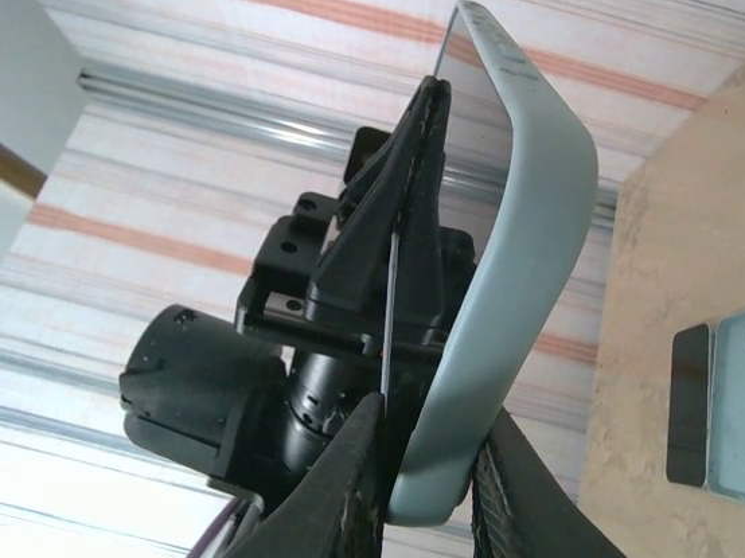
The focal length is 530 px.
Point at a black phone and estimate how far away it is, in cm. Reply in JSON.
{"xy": [691, 343], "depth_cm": 51.7}
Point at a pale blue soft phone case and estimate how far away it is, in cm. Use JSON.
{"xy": [742, 473], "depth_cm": 40.8}
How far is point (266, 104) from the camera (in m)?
0.899
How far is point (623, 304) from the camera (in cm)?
73.5
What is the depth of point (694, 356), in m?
0.506
